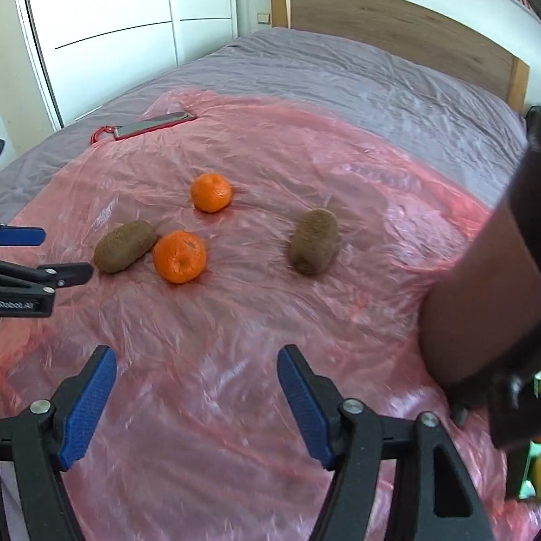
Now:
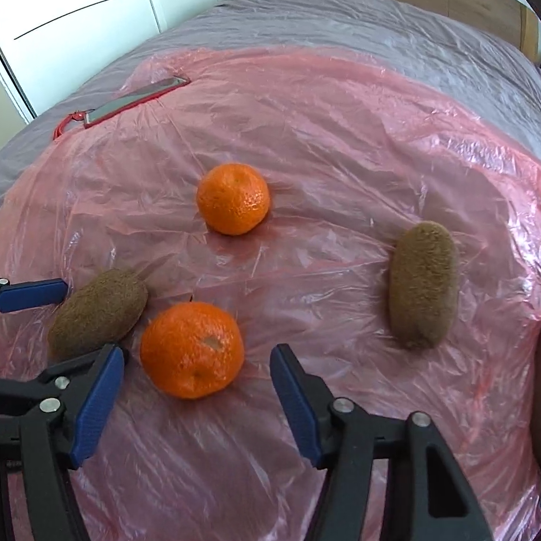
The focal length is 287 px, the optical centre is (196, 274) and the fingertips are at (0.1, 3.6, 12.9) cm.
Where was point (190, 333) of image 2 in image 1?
[180, 241]
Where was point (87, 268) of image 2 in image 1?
[120, 221]
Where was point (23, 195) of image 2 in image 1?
[72, 178]
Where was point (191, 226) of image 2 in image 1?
[185, 205]
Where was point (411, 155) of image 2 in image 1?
[326, 176]
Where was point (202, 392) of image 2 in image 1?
[182, 275]
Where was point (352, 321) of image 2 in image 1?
[267, 255]
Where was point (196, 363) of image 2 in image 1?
[181, 254]
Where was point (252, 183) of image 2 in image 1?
[221, 184]
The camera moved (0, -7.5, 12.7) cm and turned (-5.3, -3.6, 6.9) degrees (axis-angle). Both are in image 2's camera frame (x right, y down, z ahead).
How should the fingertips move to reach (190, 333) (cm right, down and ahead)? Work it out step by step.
Match in image 1: (180, 241)
Lens distortion: small
Corrected for the turn = (180, 241) rotated by (5.3, 3.6, -6.9) degrees = (192, 215)
Shift in y = 215 - 333 = -118 px
Pixels from centre = 215 - 274 = -59 px
Depth = (focal length * move down - pixels from centre * move ahead) / shift = (287 * (-7.5) - (-59) * 12.7) / (-118) = (-2152.5 - (-749.3)) / (-118) = -1403.2 / (-118) = 11.9 cm
Right of the camera = (x - centre x) * depth / focal length = (190 - 196) * 11.9 / 287 = -0.2 cm
Down from the camera = (y - centre y) * depth / focal length = (333 - 274) * 11.9 / 287 = 2.4 cm
Offset = (right, down, depth) - fingertips = (-0.2, 2.4, 11.9) - (0.1, 3.6, 12.9) = (-0.3, -1.2, -1.0) cm
Would closing now pinch that exact spot? maybe
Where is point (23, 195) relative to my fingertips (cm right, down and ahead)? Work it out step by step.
Match in image 1: (72, 178)
Lens distortion: too large to triangulate
Estimated depth ~ 25.3 cm
Right of the camera ~ -18.1 cm
Down from the camera ~ -8.3 cm
Offset = (right, down, depth) - fingertips = (-18.1, -8.3, 25.3) - (0.1, 3.6, 12.9) = (-18.2, -11.9, 12.4) cm
Would closing now pinch that exact spot? no
